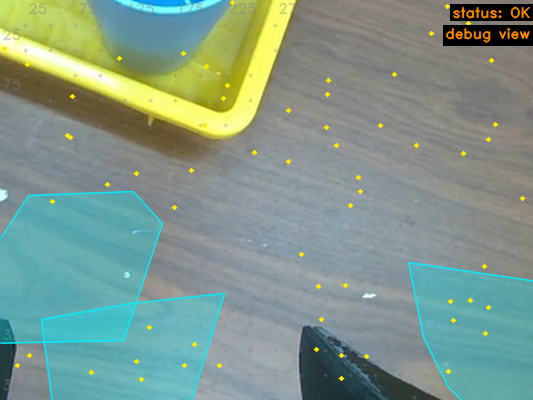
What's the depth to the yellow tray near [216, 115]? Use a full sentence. The yellow tray near [216, 115] sits 11.8 in from the camera.
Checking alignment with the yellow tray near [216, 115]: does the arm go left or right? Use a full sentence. With the gripper as reference, the yellow tray near [216, 115] sits to the right.
